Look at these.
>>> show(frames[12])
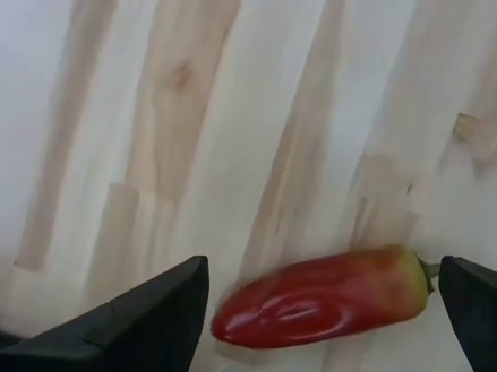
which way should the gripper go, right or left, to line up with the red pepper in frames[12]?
right
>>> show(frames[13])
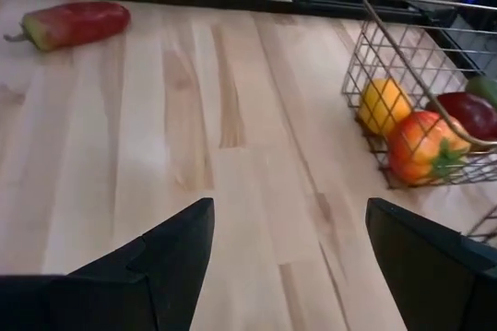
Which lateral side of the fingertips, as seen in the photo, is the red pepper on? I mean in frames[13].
left
